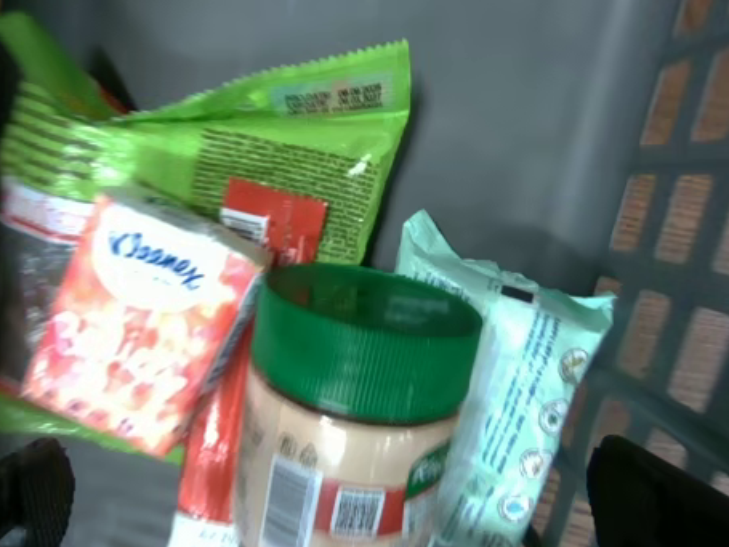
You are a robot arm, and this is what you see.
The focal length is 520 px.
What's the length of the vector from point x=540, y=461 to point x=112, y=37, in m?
~0.224 meters.
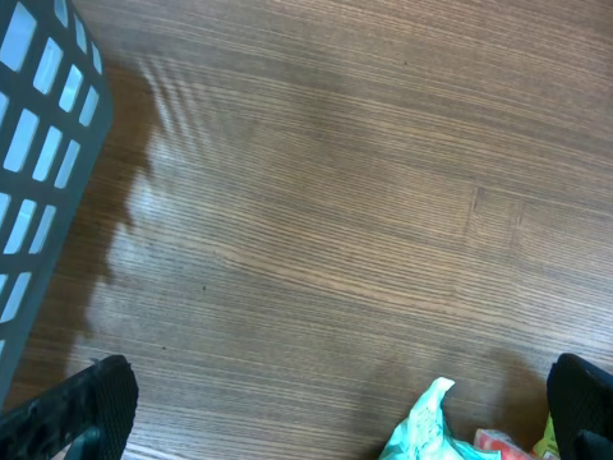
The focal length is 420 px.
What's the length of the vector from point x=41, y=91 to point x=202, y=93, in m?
~0.116 meters.
